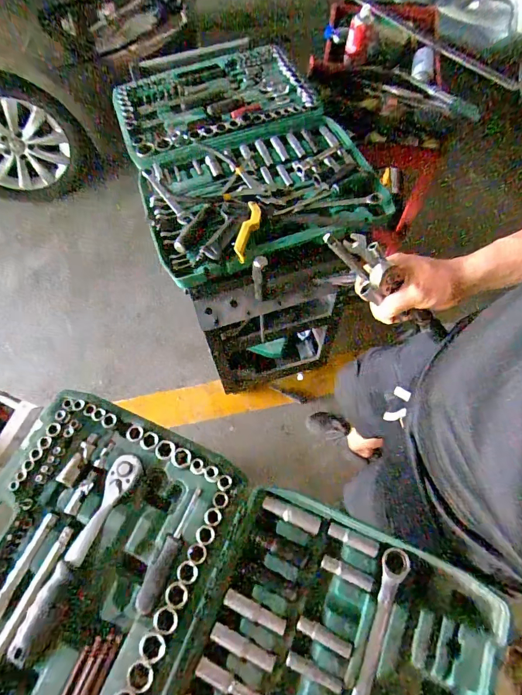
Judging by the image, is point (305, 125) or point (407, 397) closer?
point (407, 397)

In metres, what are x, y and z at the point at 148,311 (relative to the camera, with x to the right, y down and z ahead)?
(-0.512, -0.165, 1.663)

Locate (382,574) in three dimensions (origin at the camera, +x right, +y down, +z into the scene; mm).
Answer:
(148, 279, 477)

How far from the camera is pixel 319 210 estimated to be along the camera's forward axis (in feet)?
2.372

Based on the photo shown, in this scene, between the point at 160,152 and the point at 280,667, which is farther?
the point at 160,152

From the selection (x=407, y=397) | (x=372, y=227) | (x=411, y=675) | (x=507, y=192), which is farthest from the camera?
(x=507, y=192)

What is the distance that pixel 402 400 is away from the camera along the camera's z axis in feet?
2.009

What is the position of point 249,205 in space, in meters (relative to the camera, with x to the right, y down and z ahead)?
(-0.025, -0.276, 0.714)

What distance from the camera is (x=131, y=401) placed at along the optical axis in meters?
1.436

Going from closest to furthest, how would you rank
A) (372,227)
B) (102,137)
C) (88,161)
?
(372,227)
(102,137)
(88,161)

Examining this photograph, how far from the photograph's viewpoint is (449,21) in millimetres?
1356

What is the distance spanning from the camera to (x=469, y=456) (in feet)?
1.150

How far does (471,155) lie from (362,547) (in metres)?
1.033

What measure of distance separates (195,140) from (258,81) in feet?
0.844

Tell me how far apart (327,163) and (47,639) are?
89.2 centimetres

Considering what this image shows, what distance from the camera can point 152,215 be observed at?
73.7 centimetres

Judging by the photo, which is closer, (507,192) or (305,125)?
(305,125)

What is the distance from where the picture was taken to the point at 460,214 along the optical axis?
1089 mm

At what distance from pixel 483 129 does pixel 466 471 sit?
1.016 metres

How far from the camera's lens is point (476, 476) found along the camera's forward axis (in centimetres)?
34.2

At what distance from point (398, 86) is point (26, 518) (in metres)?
1.284

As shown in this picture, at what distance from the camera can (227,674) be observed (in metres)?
0.438

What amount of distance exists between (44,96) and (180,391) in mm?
1335
